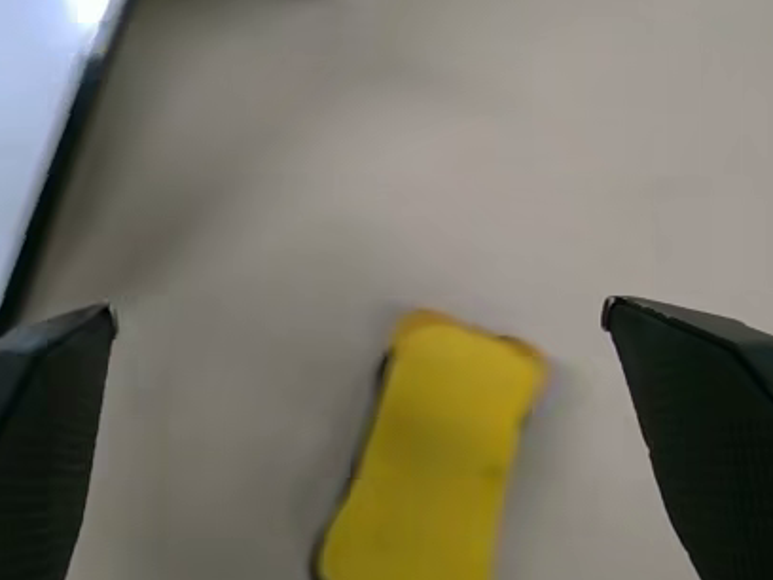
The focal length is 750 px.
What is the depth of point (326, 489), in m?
0.17
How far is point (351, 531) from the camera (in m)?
0.15
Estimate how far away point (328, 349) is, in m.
0.19
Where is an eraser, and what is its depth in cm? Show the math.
Pixel: (434, 476)
Endpoints: (359, 451), (503, 503)
Size in pixels = √((503 − 359)² + (503 − 451)²) = 153 px
Actual size ≈ 3.2 cm
Distance from the camera = focal length × actual size / size in pixels = 750 × 3.2 / 153 = 15.7 cm
